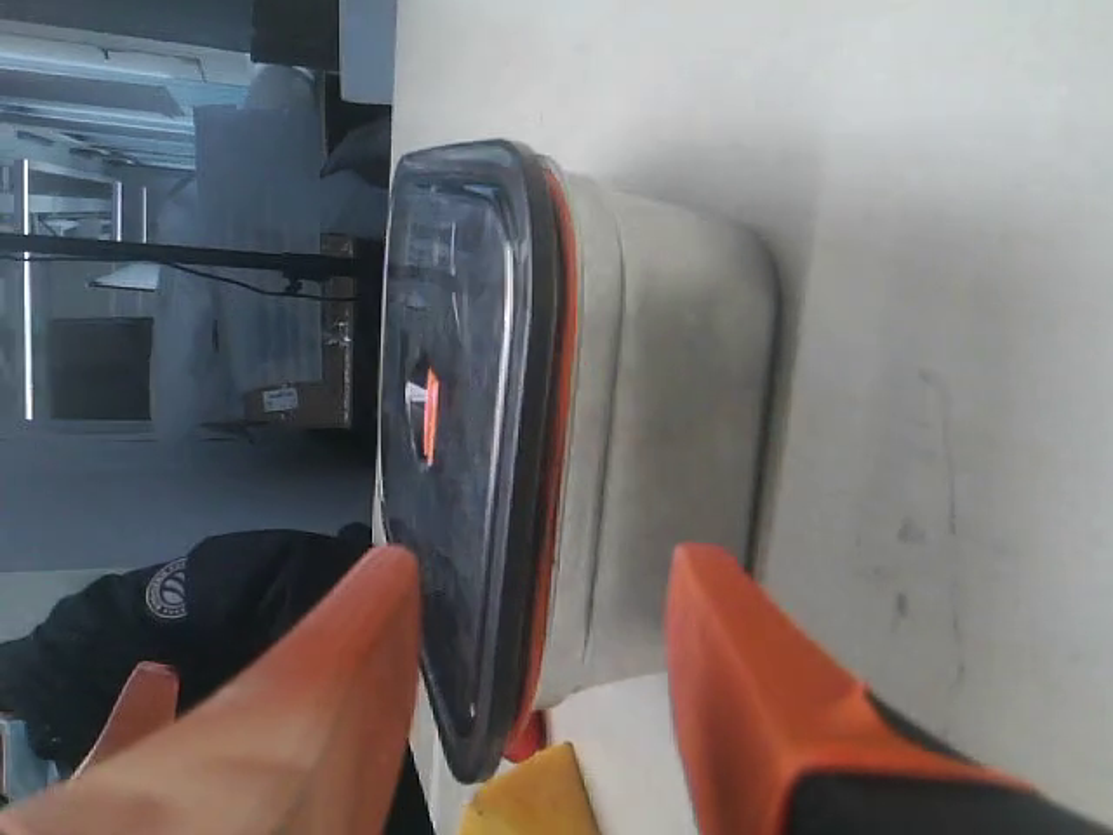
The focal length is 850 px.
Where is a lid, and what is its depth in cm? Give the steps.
Pixel: (473, 265)
Opposite edges: (447, 761), (479, 143)
Size in the image = sqrt((479 - 447)^2 + (761 - 143)^2) = 619 px
Actual size: about 15.6 cm
Distance from the camera = focal length * actual size / size in the image = 850 * 15.6 / 619 = 21.4 cm
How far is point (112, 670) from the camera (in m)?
0.864
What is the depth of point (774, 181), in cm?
21.7
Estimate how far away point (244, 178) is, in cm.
192.3
